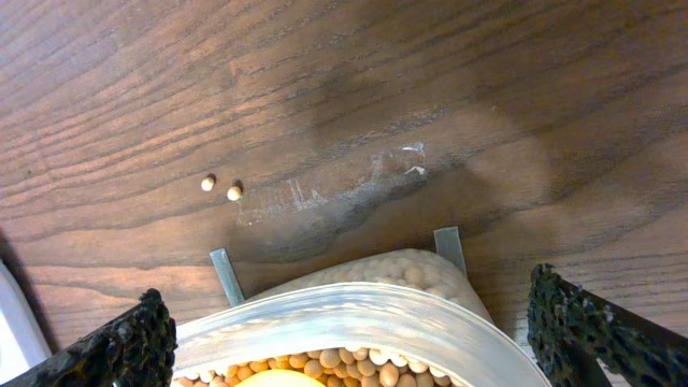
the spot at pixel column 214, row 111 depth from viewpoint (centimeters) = 16
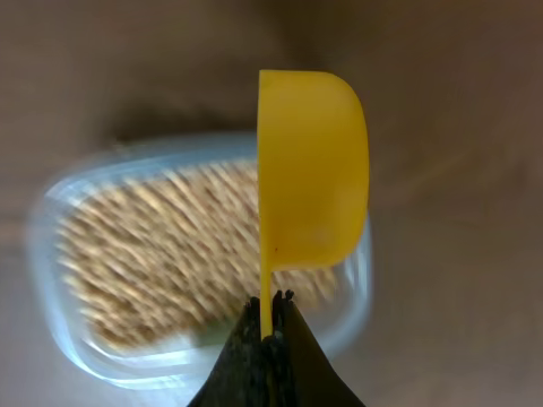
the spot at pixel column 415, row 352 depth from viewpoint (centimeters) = 30
